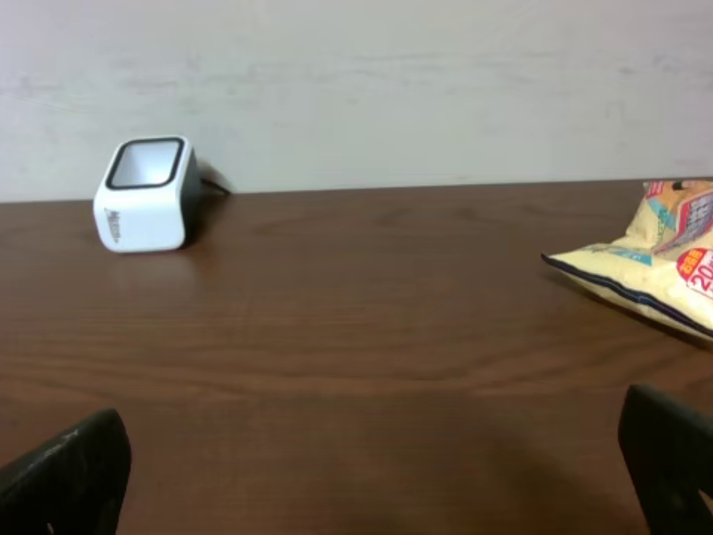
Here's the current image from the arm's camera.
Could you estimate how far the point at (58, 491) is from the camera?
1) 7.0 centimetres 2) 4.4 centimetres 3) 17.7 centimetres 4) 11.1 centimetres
1) 7.0 centimetres
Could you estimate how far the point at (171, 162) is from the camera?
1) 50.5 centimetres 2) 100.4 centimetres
1) 50.5 centimetres
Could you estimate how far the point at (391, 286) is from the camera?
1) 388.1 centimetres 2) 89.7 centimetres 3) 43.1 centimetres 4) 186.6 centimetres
3) 43.1 centimetres
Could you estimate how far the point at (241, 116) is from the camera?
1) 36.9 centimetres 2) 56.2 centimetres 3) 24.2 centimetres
2) 56.2 centimetres
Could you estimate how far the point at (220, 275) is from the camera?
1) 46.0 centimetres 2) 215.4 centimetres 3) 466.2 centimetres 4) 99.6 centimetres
1) 46.0 centimetres
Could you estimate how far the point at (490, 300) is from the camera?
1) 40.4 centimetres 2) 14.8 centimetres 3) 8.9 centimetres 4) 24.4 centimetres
1) 40.4 centimetres
